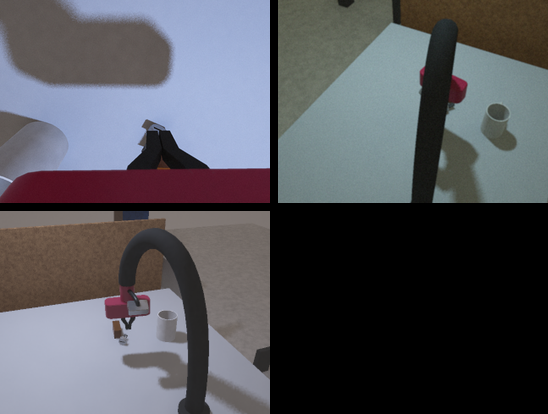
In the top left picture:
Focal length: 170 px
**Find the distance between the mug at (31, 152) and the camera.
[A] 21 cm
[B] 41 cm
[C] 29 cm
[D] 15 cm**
[A]

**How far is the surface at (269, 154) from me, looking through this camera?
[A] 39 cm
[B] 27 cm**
[B]

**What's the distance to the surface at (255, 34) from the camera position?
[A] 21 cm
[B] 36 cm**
[A]

